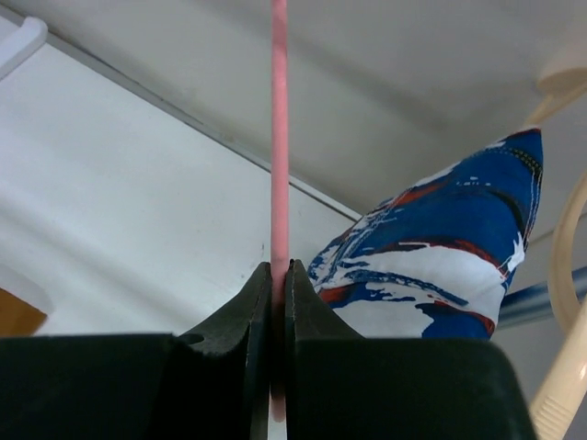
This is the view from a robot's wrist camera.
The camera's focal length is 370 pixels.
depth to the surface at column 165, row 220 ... 528 millimeters.
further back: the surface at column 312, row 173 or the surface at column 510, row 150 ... The surface at column 312, row 173.
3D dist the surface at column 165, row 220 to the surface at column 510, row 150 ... 437 millimeters.
